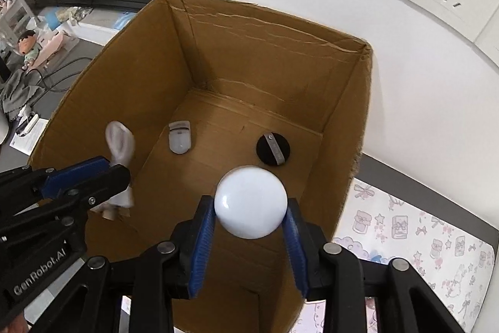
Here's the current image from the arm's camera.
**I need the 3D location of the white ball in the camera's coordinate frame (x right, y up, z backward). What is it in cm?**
(0.2, -2.6, -10.3)

